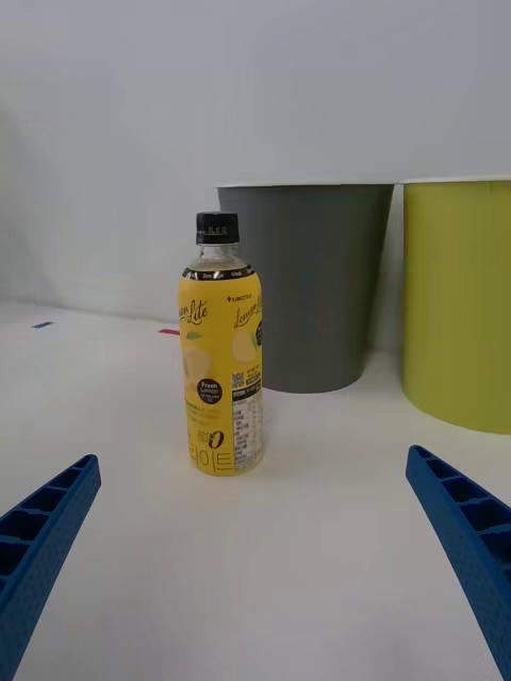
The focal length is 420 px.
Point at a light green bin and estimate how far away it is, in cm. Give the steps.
Location: (459, 304)
Edge pixels: (456, 182), (456, 425)
Apparent size = 425 - 182 = 243 px
Physical size ≈ 22.6 cm
Depth = focal length * physical size / apparent size = 420 * 22.6 / 243 = 39.1 cm
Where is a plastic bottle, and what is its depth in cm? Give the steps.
Location: (221, 352)
Edge pixels: (218, 212), (222, 476)
Apparent size = sqrt((222 - 218)^2 + (476 - 212)^2) = 264 px
Physical size ≈ 20.5 cm
Depth = focal length * physical size / apparent size = 420 * 20.5 / 264 = 32.6 cm
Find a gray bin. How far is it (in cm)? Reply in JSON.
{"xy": [305, 282], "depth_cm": 42.4}
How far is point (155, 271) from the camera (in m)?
0.73
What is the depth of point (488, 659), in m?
0.21
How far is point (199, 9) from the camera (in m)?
0.54
